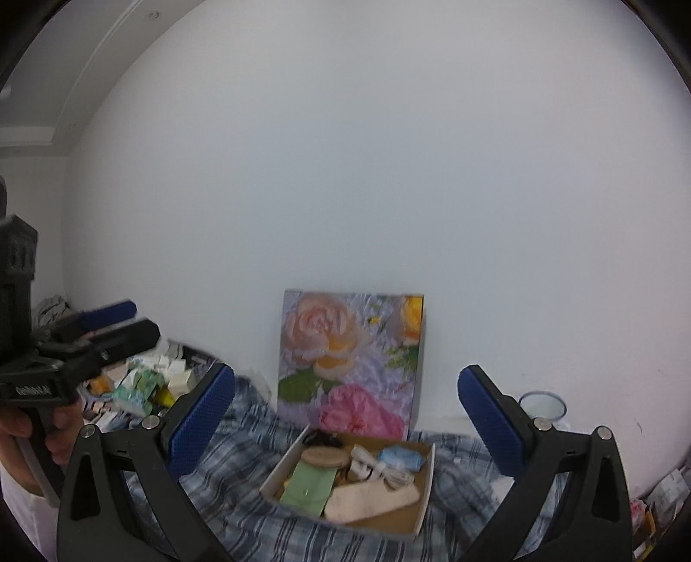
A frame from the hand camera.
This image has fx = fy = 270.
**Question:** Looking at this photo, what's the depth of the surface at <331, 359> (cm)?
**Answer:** around 51.5 cm

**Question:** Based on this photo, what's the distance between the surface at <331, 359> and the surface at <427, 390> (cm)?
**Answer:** around 22.6 cm

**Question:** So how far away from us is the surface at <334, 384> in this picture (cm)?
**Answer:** around 50.7 cm

